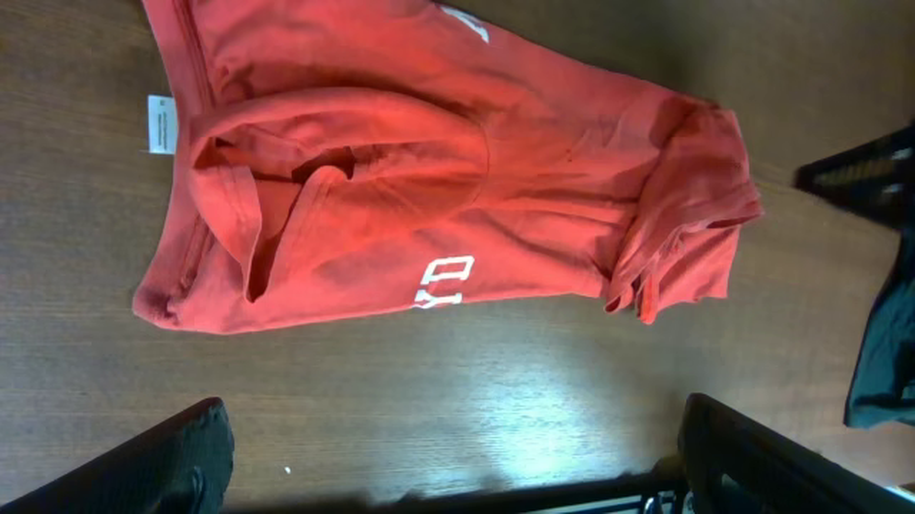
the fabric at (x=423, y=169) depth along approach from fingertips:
24.5 centimetres.
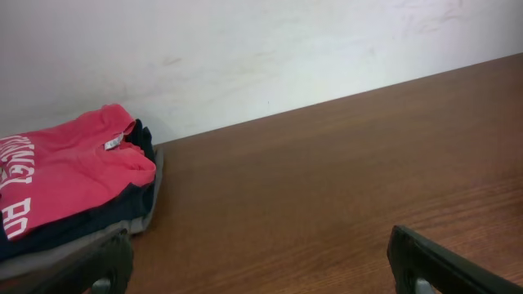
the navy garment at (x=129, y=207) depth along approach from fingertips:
20.9 centimetres.
